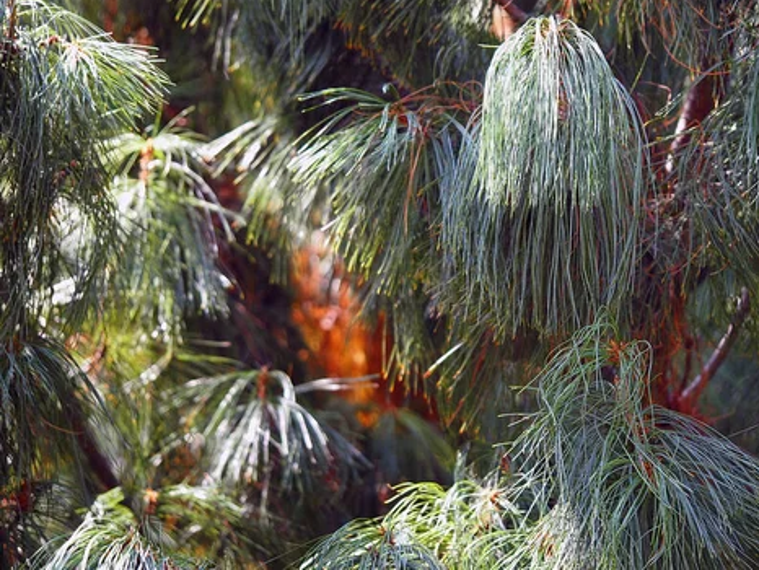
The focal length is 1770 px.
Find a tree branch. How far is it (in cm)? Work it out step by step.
Location: (715, 357)
Endpoints: (683, 409), (748, 292)
Apparent size = √((748 − 683)² + (409 − 292)²) = 134 px
Actual size ≈ 12.0 cm
Depth = focal length × actual size / apparent size = 1770 × 12.0 / 134 = 158.5 cm
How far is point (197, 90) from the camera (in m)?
1.982
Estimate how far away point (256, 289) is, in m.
2.074
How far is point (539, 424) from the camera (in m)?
1.291
